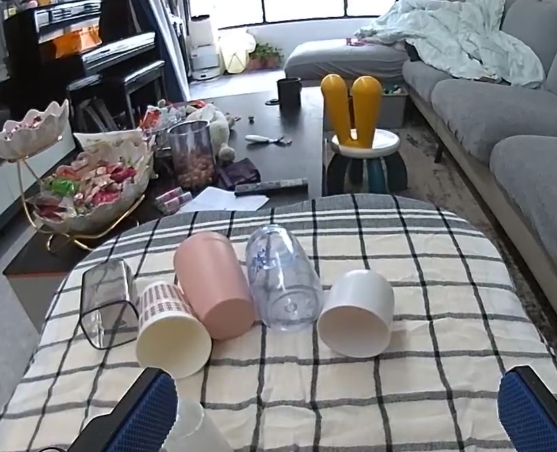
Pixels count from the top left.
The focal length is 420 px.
the spot at pixel (x=223, y=97) vs the spot at pixel (x=347, y=299) depth delta - 1.38 metres
viewer distance to the spot at pixel (x=152, y=44) - 3.07 metres
farther of the spot at pixel (x=371, y=245) and the spot at pixel (x=453, y=400) - the spot at pixel (x=371, y=245)
the spot at pixel (x=417, y=4) depth from viewpoint - 2.51 metres
